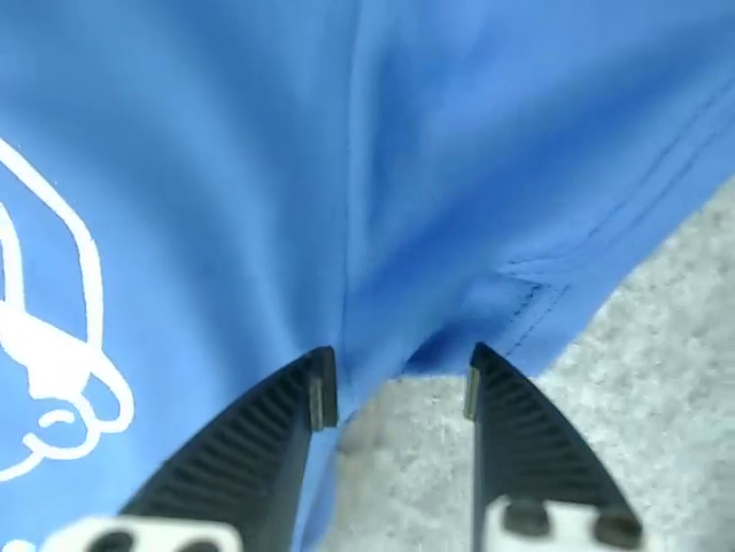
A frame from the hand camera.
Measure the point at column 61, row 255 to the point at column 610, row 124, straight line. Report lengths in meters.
0.131 m
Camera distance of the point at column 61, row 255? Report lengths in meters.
0.128 m
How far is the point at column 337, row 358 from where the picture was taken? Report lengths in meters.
0.138 m
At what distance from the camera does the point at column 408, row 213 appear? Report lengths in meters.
0.124 m
